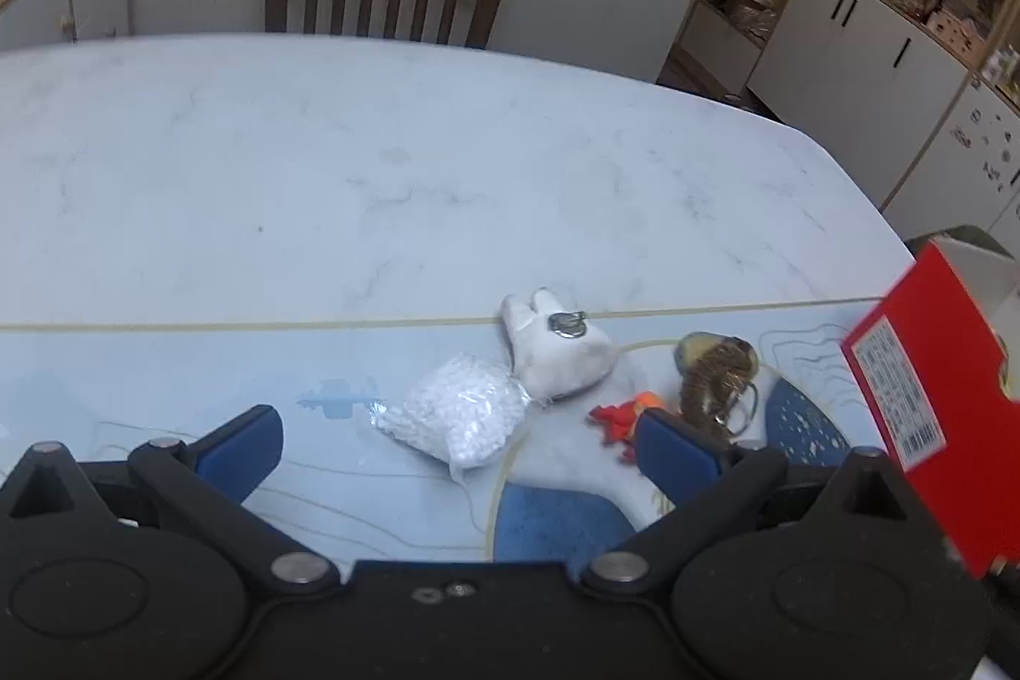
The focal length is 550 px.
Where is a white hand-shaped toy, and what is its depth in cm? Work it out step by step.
Pixel: (564, 354)
Endpoints: (513, 351), (603, 331)
Apparent size = sqrt((603 - 513)^2 + (351 - 331)^2) = 92 px
Real size ≈ 4.3 cm
Depth = focal length * real size / apparent size = 550 * 4.3 / 92 = 25.7 cm
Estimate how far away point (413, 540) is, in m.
0.191
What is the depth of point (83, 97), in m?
0.323
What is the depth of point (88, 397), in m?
0.191
